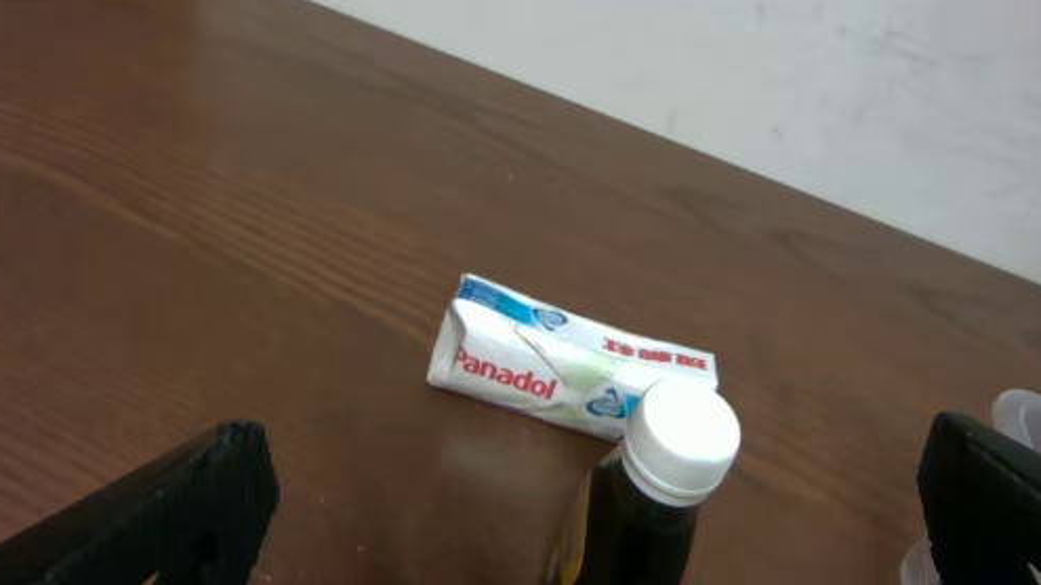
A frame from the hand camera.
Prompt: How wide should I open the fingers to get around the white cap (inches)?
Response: 1.1 inches.

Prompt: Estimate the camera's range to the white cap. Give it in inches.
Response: 7.2 inches.

